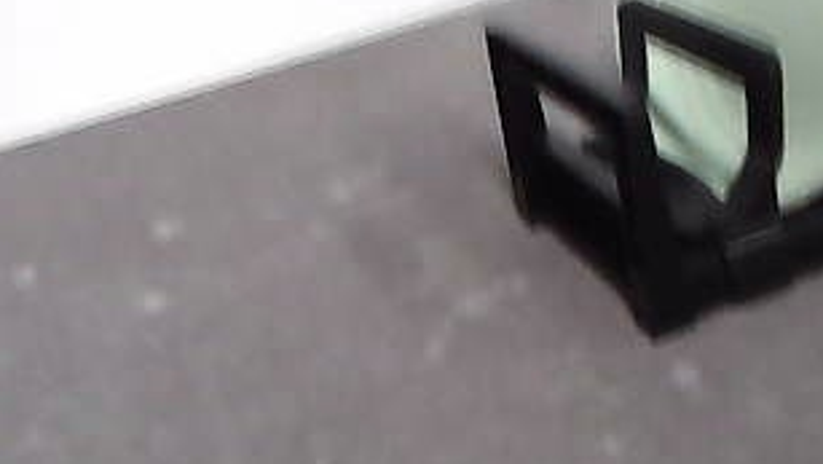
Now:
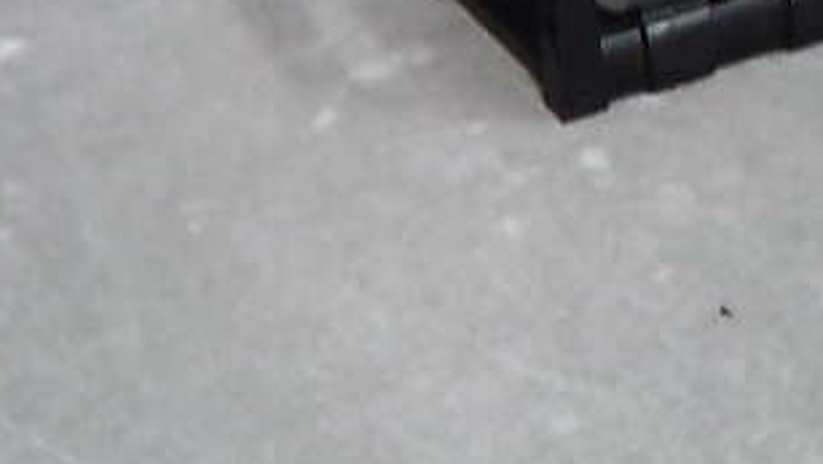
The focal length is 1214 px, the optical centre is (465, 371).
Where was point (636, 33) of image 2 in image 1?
[715, 254]
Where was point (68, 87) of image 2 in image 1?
[204, 336]
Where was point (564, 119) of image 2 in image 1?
[654, 338]
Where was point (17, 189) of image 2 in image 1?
[163, 434]
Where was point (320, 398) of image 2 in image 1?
out of view
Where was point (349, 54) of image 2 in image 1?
[455, 289]
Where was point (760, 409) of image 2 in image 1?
out of view
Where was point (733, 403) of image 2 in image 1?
out of view
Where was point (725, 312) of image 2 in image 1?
out of view
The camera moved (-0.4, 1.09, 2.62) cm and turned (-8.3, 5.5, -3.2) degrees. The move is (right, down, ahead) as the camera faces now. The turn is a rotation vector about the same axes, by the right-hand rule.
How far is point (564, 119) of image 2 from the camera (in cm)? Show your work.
Same point in image 1: (654, 338)
Lens distortion: small
Corrected for the turn = (654, 338) rotated by (8.3, -5.5, 3.2) degrees = (544, 169)
Parallax in y = 169 - 119 = 50 px
Pixels from centre = 169 - 371 = -202 px
Depth = (focal length * move down - pixels from centre * move ahead) / parallax = (1214 * 1.09 - (-202) * 2.62) / 50 = (1323.26 - (-529.24)) / 50 = 1852.5 / 50 = 37.0 cm
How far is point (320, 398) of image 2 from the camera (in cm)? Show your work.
Same point in image 1: out of view, so can't triangulate
Estimated depth ~ 28.4 cm
